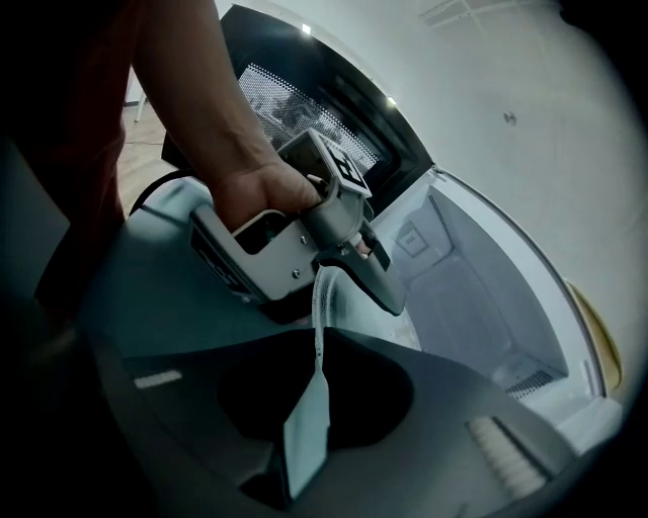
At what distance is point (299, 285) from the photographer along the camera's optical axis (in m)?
0.095

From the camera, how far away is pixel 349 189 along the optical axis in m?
0.115

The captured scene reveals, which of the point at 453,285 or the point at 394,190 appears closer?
the point at 394,190

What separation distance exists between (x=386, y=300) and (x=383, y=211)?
0.157m

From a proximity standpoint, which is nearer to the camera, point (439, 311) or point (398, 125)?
point (398, 125)

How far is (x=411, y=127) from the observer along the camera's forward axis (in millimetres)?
148

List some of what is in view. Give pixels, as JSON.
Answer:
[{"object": "clear glass turntable plate", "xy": [320, 327]}]

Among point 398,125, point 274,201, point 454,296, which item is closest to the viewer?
point 274,201

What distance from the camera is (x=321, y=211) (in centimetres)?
9.4

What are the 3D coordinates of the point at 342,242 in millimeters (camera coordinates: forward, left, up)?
(102, -15, 8)

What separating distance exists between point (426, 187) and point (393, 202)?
0.057 meters

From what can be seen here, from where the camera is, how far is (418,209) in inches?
8.98

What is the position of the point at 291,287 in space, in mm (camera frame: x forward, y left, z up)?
(90, 18, -20)

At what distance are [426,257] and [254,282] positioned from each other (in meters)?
0.418

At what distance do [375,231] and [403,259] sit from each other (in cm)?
15.6

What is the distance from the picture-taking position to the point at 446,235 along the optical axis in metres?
0.286

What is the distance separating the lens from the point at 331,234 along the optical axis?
9.8 cm

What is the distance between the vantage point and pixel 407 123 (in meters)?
0.145
